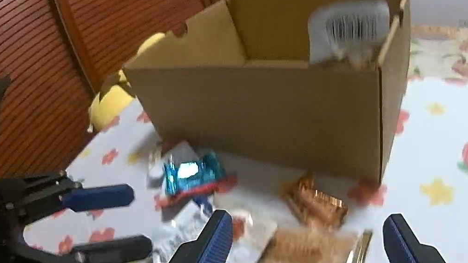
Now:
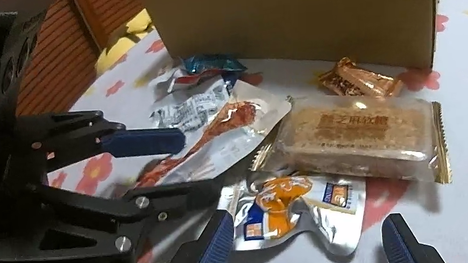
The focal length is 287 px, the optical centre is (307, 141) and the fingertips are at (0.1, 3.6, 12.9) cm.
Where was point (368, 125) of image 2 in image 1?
[306, 255]
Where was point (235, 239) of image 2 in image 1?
out of view
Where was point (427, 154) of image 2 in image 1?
out of view
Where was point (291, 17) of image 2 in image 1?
[261, 133]
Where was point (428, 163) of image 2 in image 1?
out of view
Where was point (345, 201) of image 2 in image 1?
out of view
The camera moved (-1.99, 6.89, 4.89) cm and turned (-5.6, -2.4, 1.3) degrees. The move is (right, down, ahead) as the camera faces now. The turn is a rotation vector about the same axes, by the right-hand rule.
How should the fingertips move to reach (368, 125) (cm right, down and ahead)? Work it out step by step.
In image 1: (306, 255)
Lens distortion: too large to triangulate
Estimated depth ≈ 13.6 cm
Right of the camera = (x − centre x) × depth / focal length = (368 − 307) × 13.6 / 287 = 2.9 cm
Down from the camera = (y − centre y) × depth / focal length = (125 − 141) × 13.6 / 287 = -0.8 cm
Offset = (right, down, depth) − fingertips = (2.9, -0.8, 13.6) − (0.1, 3.6, 12.9) = (2.8, -4.4, 0.7) cm
Would closing now pinch that exact spot? no
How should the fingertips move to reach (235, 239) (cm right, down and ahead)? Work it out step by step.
In image 1: out of view, so can't triangulate
Estimated depth ≈ 12.8 cm
Right of the camera ≈ -3.4 cm
Down from the camera ≈ 4.7 cm
Offset = (right, down, depth) − fingertips = (-3.4, 4.7, 12.8) − (0.1, 3.6, 12.9) = (-3.5, 1.1, -0.1) cm
Would closing now pinch that exact spot? maybe
